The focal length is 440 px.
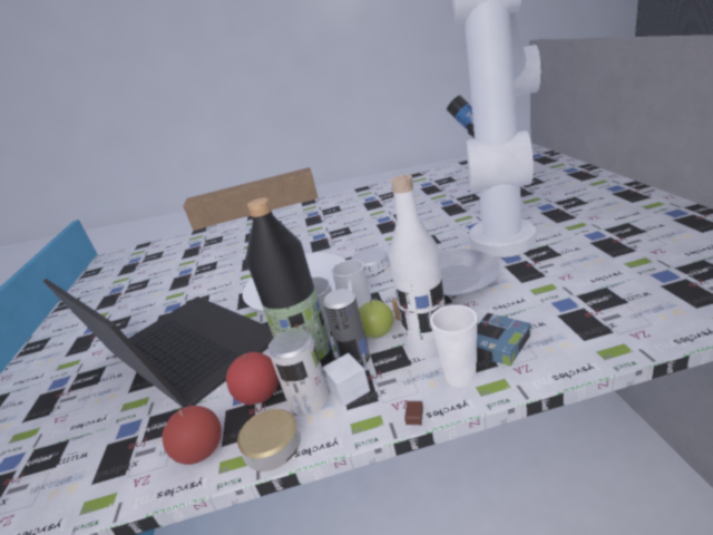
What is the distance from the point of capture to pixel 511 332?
708 mm

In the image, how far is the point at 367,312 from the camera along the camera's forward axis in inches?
30.78

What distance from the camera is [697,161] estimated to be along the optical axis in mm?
971

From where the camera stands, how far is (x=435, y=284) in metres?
0.676

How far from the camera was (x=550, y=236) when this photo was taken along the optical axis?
1.003 metres

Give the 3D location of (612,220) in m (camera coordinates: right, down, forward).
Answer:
(0.585, -0.108, 1.013)

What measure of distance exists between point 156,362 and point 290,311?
0.367m

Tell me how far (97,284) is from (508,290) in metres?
1.137

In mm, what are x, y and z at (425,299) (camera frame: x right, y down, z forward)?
(105, 49, 679)

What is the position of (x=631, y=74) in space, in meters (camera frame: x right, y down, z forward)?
(0.675, -0.475, 1.089)

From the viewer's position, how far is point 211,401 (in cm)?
75.2

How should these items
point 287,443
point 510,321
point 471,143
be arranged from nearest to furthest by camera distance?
point 287,443
point 510,321
point 471,143

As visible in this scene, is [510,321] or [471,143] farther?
[471,143]

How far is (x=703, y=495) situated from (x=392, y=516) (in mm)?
835

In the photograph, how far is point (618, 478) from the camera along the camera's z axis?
4.140 feet

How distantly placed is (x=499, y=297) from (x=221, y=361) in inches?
21.19

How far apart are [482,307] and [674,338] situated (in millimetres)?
293

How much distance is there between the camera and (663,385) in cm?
127.3

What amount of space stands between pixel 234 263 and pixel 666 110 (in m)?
1.126

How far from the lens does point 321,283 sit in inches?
34.93

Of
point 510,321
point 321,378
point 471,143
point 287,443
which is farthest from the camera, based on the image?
point 471,143

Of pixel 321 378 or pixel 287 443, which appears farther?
pixel 321 378

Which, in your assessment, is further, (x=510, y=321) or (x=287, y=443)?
(x=510, y=321)
